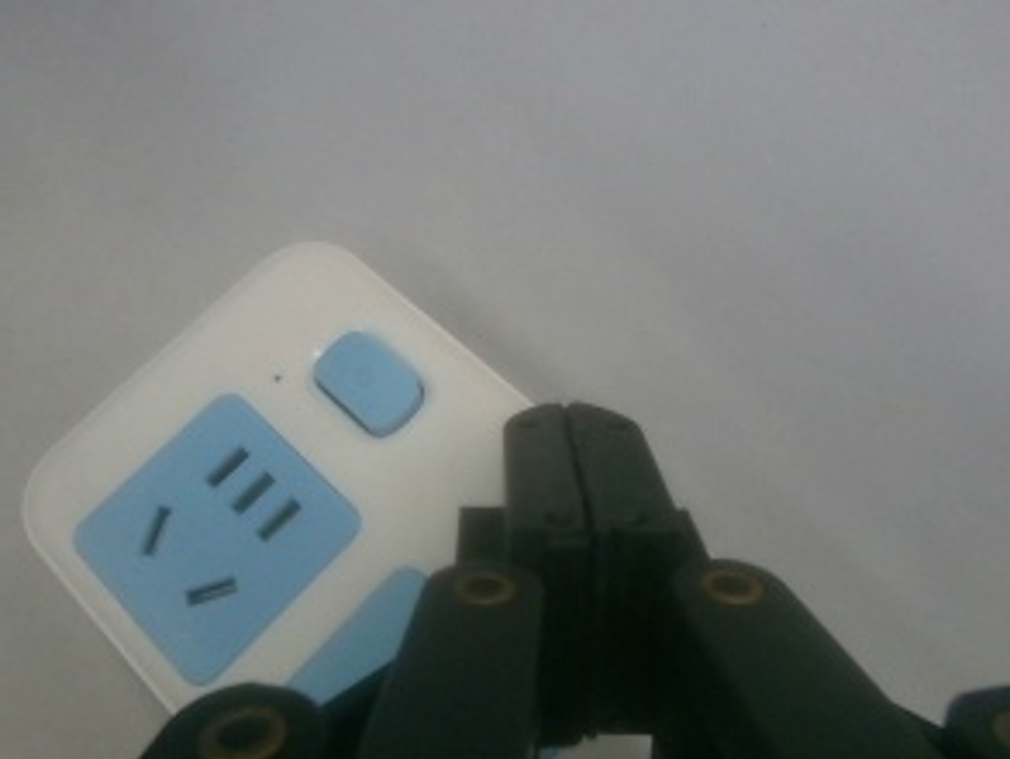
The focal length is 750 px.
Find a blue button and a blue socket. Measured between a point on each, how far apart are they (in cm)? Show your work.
Blue button: at (370, 384), depth: about 12.1 cm
Blue socket: at (218, 529), depth: about 11.5 cm
Difference in the image plane: about 3.2 cm
Depth difference = 12.1 - 11.5 = 0.6 cm
Distance = sqrt(difference in the image plane^2 + depth difference^2) = sqrt(3.2^2 + 0.6^2) = 3.3 cm
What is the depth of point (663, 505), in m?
0.083
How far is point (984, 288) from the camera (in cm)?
15.6
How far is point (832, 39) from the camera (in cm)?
18.0
